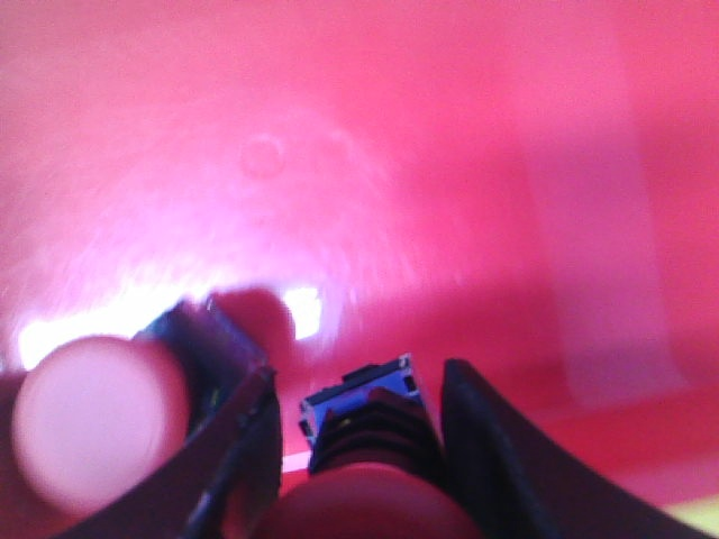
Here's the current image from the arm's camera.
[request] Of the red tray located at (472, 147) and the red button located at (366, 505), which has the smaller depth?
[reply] That would be the red button.
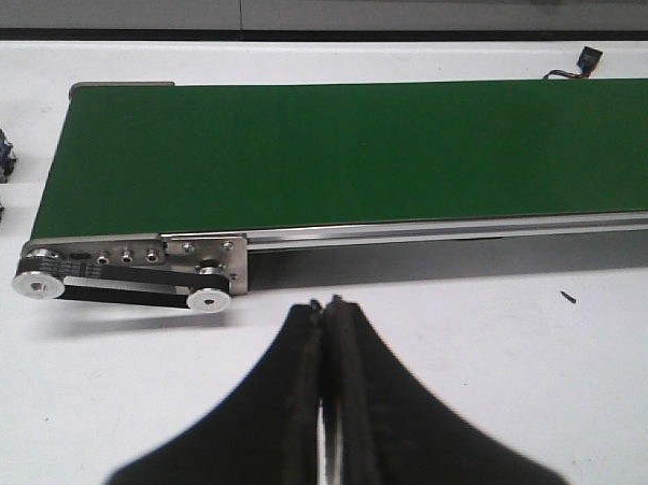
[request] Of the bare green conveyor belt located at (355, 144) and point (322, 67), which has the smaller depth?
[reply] That would be the bare green conveyor belt located at (355, 144).
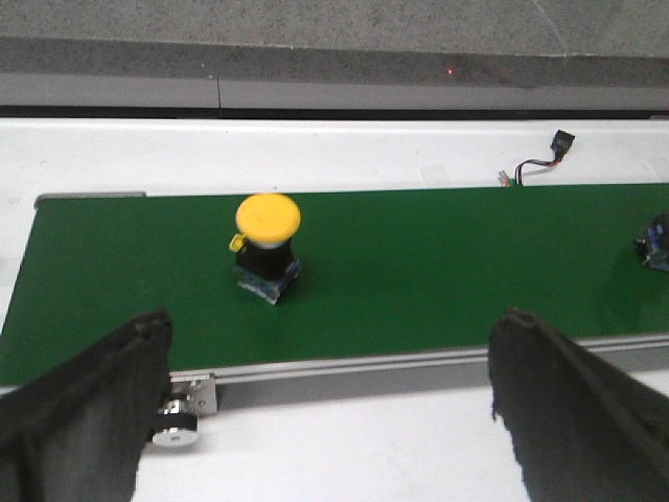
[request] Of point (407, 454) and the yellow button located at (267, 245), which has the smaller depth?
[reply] That would be the yellow button located at (267, 245).
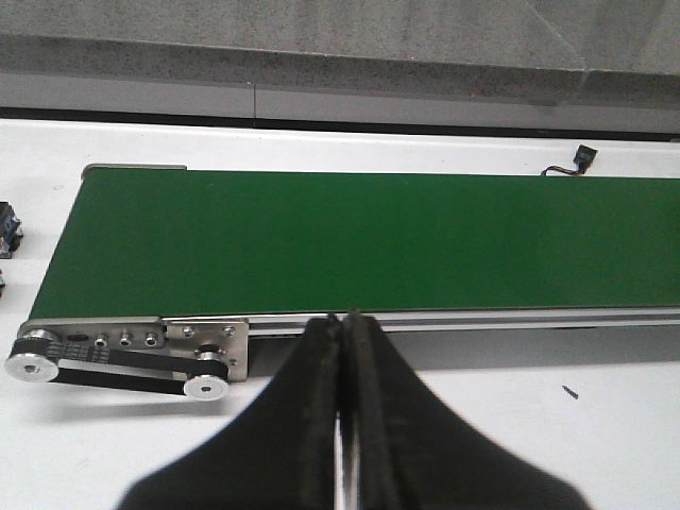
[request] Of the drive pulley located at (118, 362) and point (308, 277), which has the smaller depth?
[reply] That would be the drive pulley located at (118, 362).
